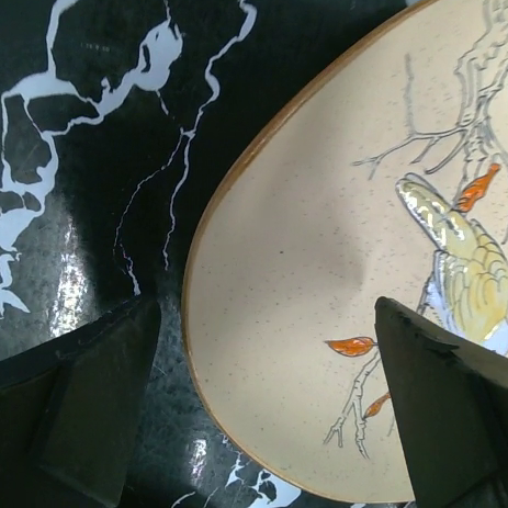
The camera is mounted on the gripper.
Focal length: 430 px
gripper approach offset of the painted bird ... 0.021 metres
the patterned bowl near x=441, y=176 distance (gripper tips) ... 0.078 metres
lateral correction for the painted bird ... right
